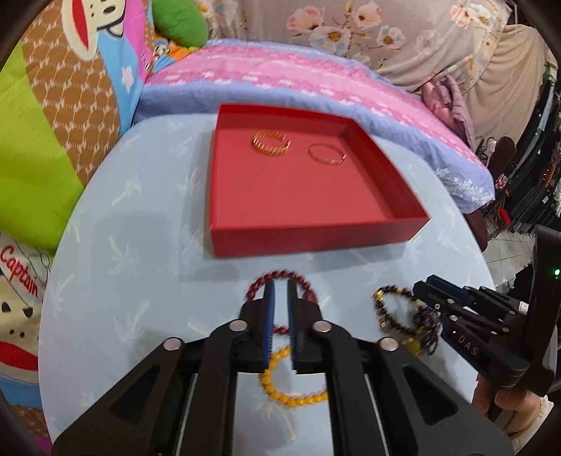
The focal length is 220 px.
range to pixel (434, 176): 39.5 cm.
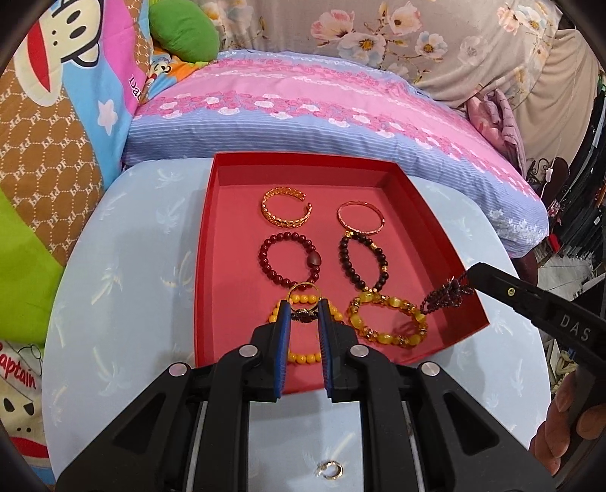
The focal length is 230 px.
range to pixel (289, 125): 33.8 cm.
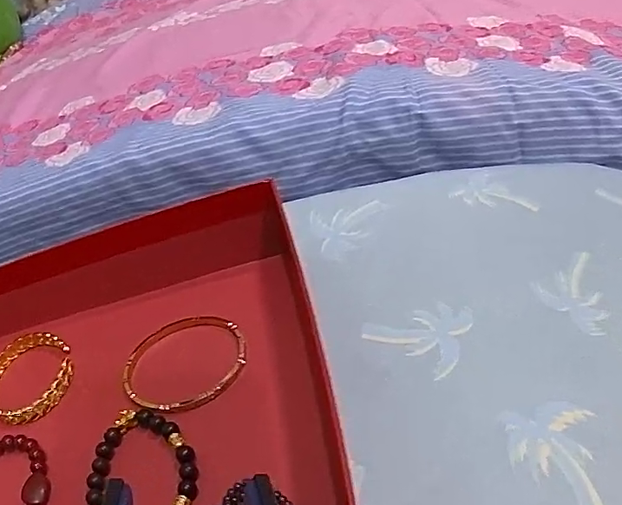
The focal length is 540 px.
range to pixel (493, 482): 17.8 cm.
